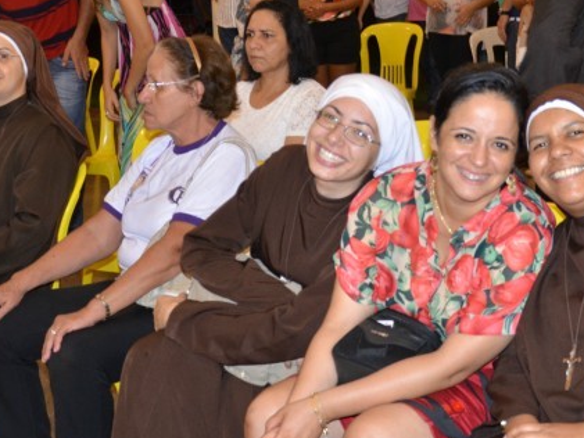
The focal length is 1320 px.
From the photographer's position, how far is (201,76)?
363 centimetres

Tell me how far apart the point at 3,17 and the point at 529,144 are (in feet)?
15.0

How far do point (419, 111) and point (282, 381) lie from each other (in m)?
6.80

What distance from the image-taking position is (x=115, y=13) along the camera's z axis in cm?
544

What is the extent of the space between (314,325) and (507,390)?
47 centimetres

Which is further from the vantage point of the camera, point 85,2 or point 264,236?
point 85,2

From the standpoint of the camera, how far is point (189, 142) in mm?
3666

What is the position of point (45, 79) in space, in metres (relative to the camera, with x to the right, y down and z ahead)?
(-0.75, -0.42, 4.02)

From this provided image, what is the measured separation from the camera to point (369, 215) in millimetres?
2798

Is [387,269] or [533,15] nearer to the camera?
[387,269]

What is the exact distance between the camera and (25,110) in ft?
13.0

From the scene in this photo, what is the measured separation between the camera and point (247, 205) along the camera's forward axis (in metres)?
3.23

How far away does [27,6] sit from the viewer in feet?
20.6

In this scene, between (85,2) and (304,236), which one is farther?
(85,2)

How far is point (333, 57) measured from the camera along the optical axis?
26.6 feet

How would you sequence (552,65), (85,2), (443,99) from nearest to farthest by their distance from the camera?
(443,99) → (552,65) → (85,2)

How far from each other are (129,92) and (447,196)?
2.67 metres

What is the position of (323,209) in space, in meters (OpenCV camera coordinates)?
(0.07, -0.02, 3.06)

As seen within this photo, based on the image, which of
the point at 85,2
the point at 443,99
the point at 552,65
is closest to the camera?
the point at 443,99

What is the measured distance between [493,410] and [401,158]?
666mm

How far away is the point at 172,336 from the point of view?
120 inches

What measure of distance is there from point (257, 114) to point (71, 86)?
1.95 m

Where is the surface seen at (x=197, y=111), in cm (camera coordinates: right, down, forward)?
(-26, -30, 366)
